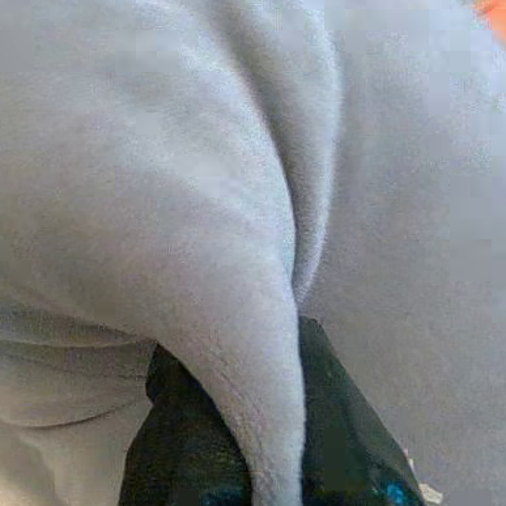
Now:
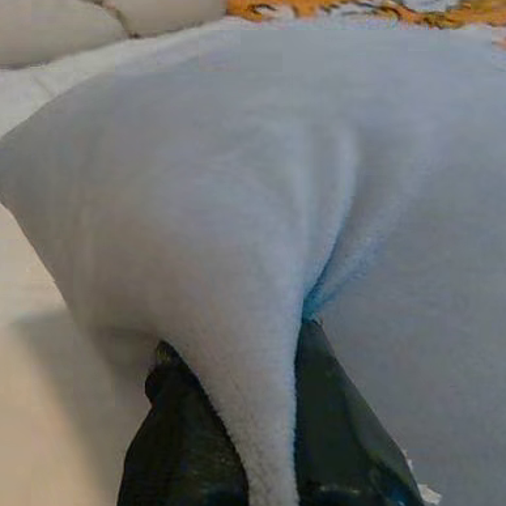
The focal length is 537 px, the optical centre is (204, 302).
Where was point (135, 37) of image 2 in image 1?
out of view
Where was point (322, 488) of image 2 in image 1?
on the gripper
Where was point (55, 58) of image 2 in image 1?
out of view
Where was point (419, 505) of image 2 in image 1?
on the gripper
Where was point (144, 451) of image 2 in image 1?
on the gripper
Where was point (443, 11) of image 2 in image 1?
out of view
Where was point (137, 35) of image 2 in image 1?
out of view
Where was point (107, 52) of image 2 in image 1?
out of view
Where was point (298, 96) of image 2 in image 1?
out of view
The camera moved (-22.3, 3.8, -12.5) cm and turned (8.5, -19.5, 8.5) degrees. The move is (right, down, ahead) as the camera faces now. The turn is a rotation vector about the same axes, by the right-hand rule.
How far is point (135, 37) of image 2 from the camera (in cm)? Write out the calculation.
Match in image 1: out of view, so can't triangulate
Depth ≈ 94.5 cm
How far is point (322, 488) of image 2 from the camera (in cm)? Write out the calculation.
Match in image 1: it moves with the camera, so can't triangulate
Depth ≈ 5.7 cm
